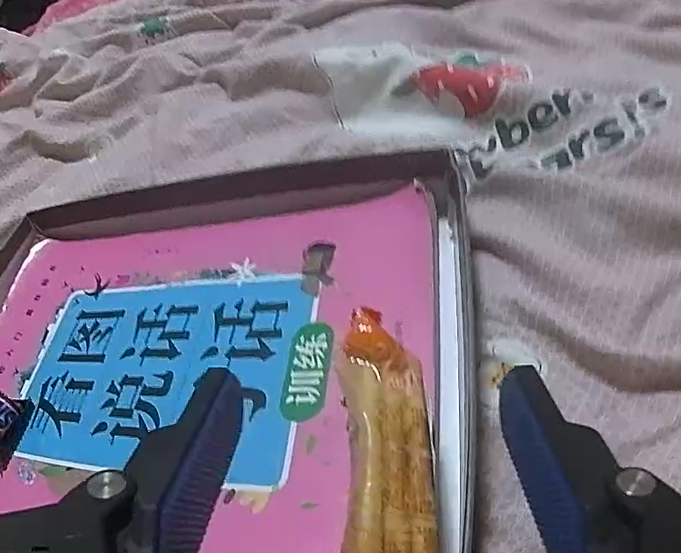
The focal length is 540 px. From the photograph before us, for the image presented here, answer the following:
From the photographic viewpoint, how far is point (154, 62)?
1.626ft

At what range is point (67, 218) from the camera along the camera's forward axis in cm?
34.7

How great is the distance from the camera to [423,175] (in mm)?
283

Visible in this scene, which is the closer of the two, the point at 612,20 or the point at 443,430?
the point at 443,430

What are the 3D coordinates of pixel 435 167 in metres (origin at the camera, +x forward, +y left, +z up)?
(0.278, -0.050, 0.058)

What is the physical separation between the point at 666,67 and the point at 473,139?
0.15 m

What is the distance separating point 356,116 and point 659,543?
34.6 cm

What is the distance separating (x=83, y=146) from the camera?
1.473 ft

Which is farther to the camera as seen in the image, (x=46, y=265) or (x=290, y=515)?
(x=46, y=265)

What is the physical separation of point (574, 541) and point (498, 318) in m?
0.16

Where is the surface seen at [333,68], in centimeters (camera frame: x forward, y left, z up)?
(37.0, 0.6, 15.0)

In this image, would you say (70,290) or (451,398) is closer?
(451,398)

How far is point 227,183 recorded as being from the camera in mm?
313

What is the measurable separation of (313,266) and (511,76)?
172mm

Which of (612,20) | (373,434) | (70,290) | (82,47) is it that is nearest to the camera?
(373,434)

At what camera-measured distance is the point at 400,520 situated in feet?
0.44

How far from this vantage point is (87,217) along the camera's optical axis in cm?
34.4

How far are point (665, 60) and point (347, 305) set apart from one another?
11.14 inches

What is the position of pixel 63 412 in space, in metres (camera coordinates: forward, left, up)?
(0.249, 0.144, -0.072)

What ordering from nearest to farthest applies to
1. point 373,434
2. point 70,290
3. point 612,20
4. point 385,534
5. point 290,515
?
1. point 385,534
2. point 373,434
3. point 290,515
4. point 70,290
5. point 612,20

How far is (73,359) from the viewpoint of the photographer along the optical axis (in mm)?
275

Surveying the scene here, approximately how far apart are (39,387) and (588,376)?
27.7 cm

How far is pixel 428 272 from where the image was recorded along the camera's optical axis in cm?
24.9
